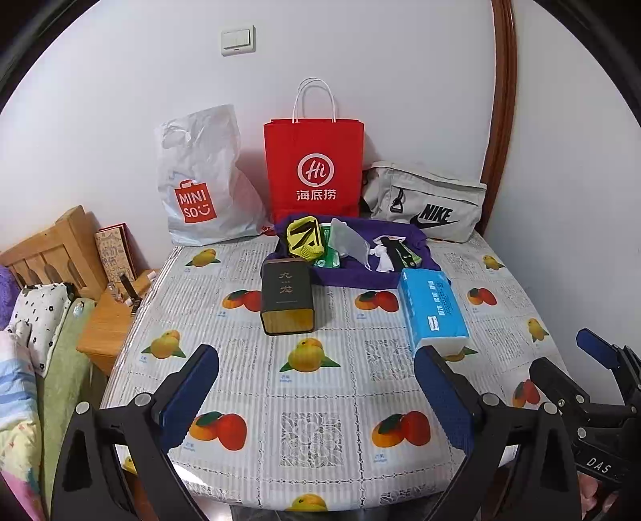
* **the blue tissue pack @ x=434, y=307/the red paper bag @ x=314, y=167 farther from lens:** The red paper bag.
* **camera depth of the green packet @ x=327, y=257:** 487 millimeters.
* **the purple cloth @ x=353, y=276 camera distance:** 459 millimeters.
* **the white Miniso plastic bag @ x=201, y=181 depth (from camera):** 442 millimeters.
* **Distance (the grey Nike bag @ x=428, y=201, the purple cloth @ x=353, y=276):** 303 millimeters.
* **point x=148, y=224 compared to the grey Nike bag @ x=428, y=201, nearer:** The grey Nike bag @ x=428, y=201.
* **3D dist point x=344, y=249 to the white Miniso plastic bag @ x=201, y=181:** 335 millimeters.
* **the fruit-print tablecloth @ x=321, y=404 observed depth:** 303 millimeters.
